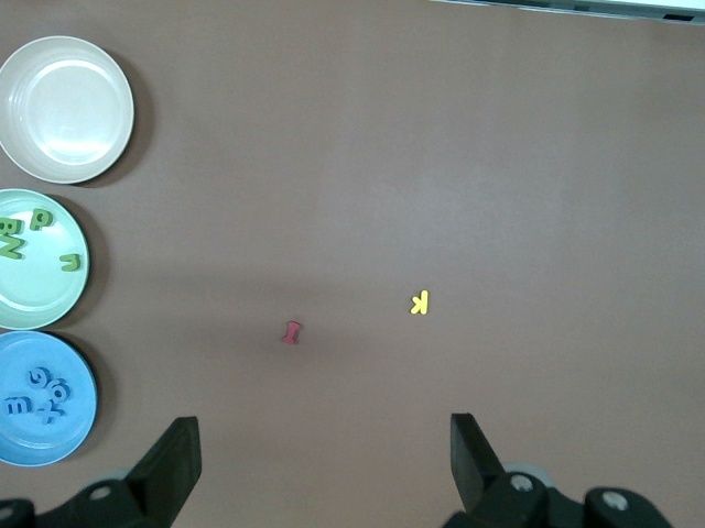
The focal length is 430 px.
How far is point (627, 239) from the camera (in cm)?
59.1
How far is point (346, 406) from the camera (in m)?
0.616
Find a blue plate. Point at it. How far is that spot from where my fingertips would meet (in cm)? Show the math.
Where the fingertips would meet: pixel (326, 420), depth ~ 16.4 cm
Blue plate: pixel (47, 384), depth ~ 61.6 cm
Forward = object depth - fingertip depth = 61.6 - 16.4 = 45.2 cm
Right of the fingertips ~ -43.7 cm
Down from the fingertips ~ 11.4 cm
Straight-line distance = sqrt(forward**2 + right**2 + down**2) = sqrt(45.2**2 + (-43.7)**2 + 11.4**2) = 63.9 cm
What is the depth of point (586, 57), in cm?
58.1
